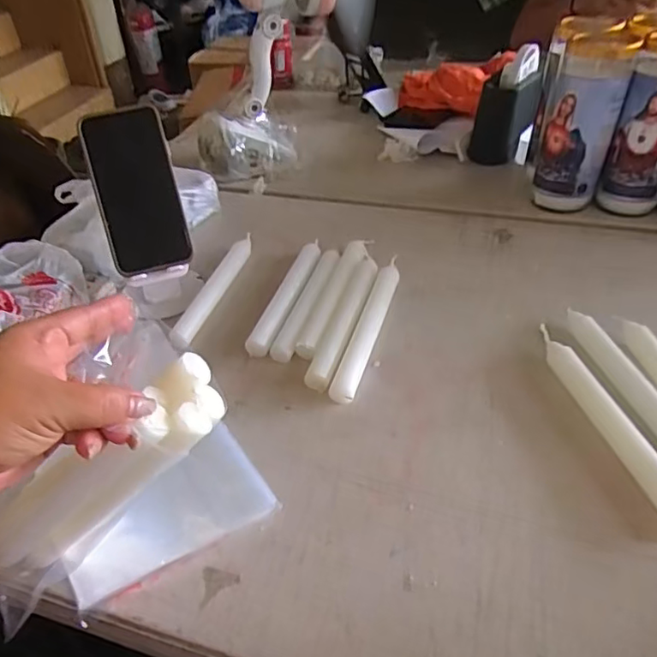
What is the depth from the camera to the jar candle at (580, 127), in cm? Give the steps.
Edge pixels: (620, 21), (558, 211)
Real size parallel to the image plane ≈ 23.3 cm
Size in pixels = √((620 - 558)² + (211 - 21)²) = 200 px
Focal length ≈ 580 px
Depth = focal length × real size / size in pixels = 580 × 23.3 / 200 = 67.6 cm
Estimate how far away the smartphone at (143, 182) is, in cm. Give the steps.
Edge pixels: (115, 110), (157, 273)
Real size parallel to the image plane ≈ 16.6 cm
Size in pixels = √((157 - 115)² + (273 - 110)²) = 168 px
Depth = focal length × real size / size in pixels = 580 × 16.6 / 168 = 57.3 cm
